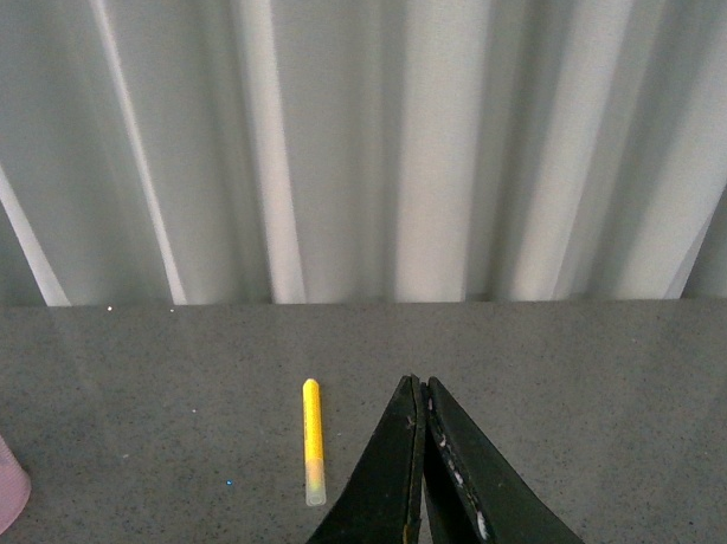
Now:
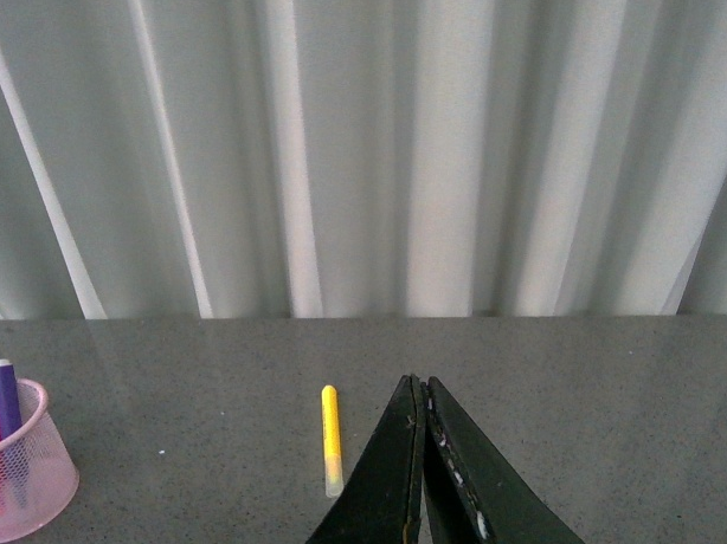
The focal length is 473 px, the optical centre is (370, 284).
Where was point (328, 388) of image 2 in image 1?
[310, 382]
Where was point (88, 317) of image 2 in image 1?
[50, 304]
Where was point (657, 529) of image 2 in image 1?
[668, 537]
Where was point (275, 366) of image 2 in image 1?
[253, 357]
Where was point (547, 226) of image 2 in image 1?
[547, 205]
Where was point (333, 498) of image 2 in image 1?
[314, 507]
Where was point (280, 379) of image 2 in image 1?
[258, 371]
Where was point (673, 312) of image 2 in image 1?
[677, 297]
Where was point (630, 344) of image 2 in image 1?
[633, 331]
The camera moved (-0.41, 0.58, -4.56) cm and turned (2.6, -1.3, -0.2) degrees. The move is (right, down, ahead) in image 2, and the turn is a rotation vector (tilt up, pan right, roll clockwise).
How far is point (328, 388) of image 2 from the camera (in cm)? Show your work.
Same point in image 1: (310, 382)
Lens distortion: small
With the camera's turn undone = (310, 382) rotated by (-2.6, 1.3, 0.2) degrees = (320, 404)
Shift in y = 404 - 388 = 16 px
Pixels from centre = 404 - 284 = 120 px
Depth = (focal length · move down - pixels from centre · move ahead) / shift = (473 · 0.58 - 120 · (-4.56)) / 16 = (274.34 - (-547.2)) / 16 = 821.54 / 16 = 51.3 cm
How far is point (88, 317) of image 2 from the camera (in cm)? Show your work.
Same point in image 1: (50, 304)
Lens distortion: small
With the camera's turn undone = (50, 304) rotated by (-2.6, 1.3, 0.2) degrees = (64, 324)
Shift in x = 64 - 88 = -24 px
Pixels from centre = 64 - 370 = -306 px
Depth = (focal length · move right - pixels from centre · move ahead) / shift = (473 · (-0.41) - (-306) · (-4.56)) / (-24) = (-193.93 - 1395.36) / (-24) = -1589.29 / (-24) = 66.2 cm
